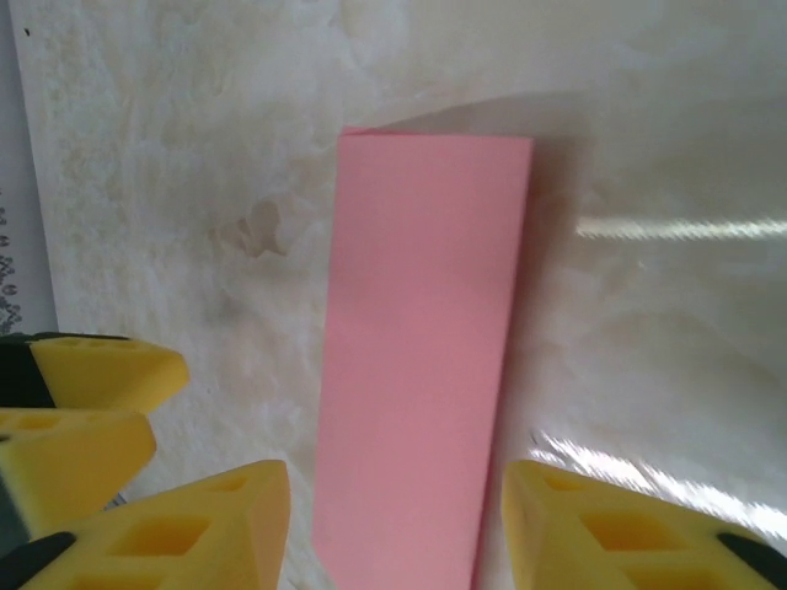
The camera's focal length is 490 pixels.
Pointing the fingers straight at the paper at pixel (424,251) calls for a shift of 1 cm right and 2 cm up.
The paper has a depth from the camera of 16 cm.
